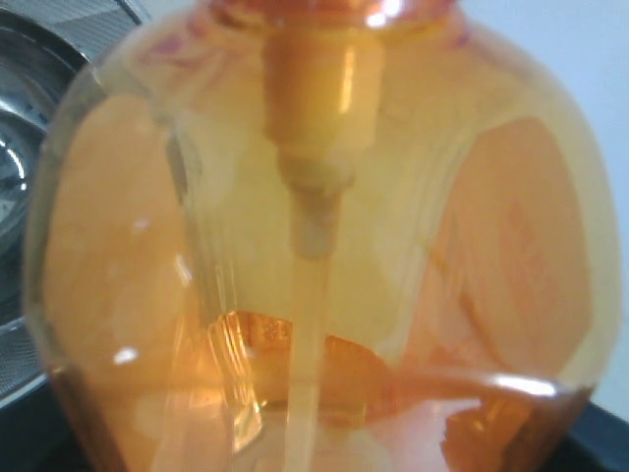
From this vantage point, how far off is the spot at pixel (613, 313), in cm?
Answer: That's 34.2 centimetres.
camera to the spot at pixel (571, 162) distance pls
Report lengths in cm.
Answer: Estimated at 33.0 centimetres.
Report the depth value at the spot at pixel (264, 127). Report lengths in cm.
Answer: Roughly 31.7 centimetres.
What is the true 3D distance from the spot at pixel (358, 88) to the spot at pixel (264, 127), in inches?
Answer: That's roughly 2.9 inches.
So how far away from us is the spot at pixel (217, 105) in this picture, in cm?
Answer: Roughly 31.2 centimetres from the viewpoint.
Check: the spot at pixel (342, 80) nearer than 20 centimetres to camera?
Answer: no
